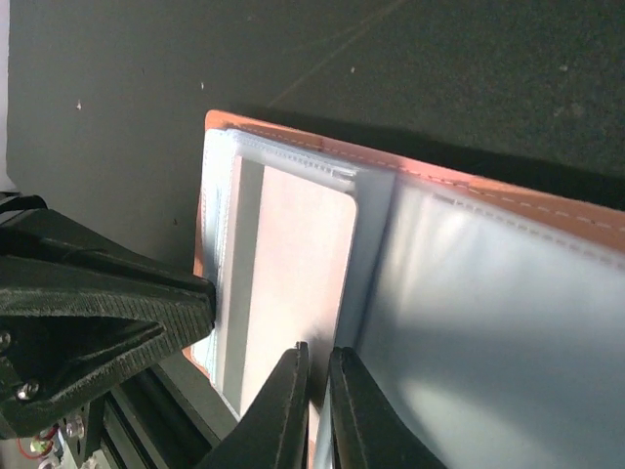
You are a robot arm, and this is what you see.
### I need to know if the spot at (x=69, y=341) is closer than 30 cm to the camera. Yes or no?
Yes.

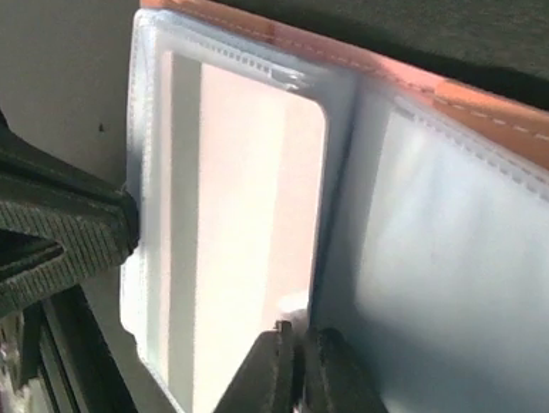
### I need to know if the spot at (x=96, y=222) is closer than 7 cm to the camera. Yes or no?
No.

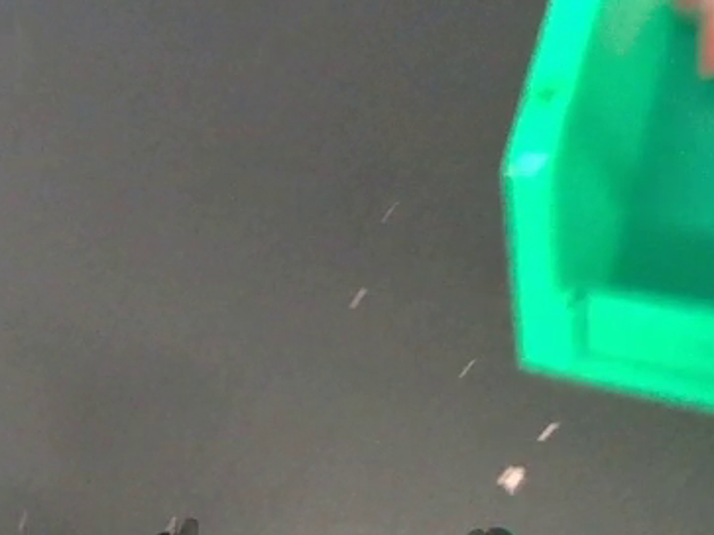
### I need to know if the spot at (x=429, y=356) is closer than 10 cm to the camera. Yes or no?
No.

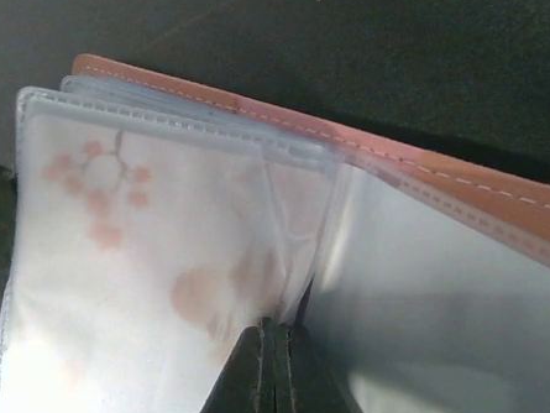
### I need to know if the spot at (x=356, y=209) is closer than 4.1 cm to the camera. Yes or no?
No.

